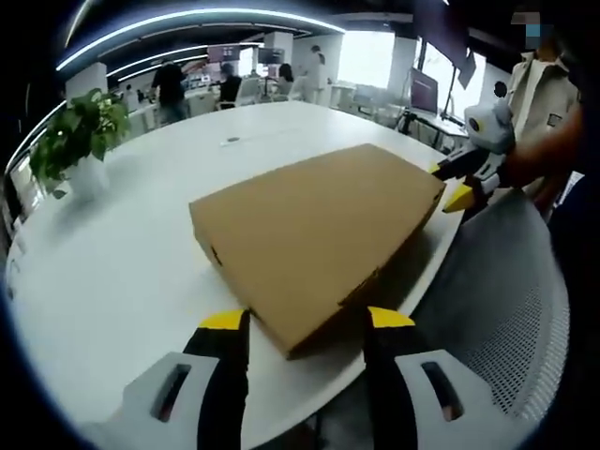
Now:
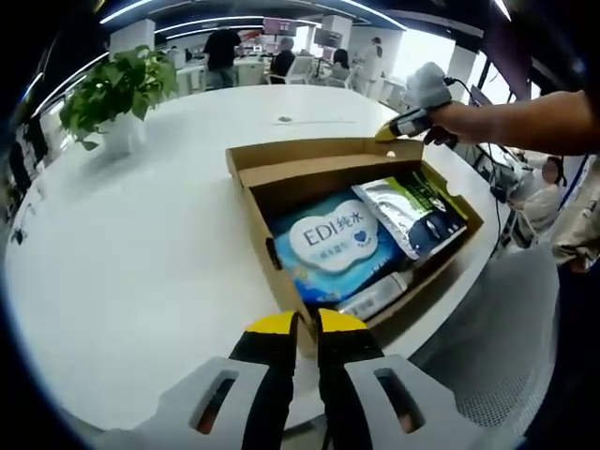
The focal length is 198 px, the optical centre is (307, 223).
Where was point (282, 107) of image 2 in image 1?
[232, 129]
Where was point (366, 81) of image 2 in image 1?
[313, 90]
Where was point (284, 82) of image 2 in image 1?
[234, 106]
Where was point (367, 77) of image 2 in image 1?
[314, 86]
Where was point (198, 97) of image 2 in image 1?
[153, 134]
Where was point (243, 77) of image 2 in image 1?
[194, 109]
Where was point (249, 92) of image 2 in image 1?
[200, 121]
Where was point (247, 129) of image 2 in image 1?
[200, 156]
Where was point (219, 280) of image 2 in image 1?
[190, 296]
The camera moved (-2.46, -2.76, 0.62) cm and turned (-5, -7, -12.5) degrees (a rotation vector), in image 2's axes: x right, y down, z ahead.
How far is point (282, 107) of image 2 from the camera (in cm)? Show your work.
Same point in image 1: (232, 129)
Lens distortion: too large to triangulate
Depth by eye ≈ 61.0 cm
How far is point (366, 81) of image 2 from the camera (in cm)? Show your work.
Same point in image 1: (313, 90)
Lens distortion: too large to triangulate
Depth by eye ≈ 271.0 cm
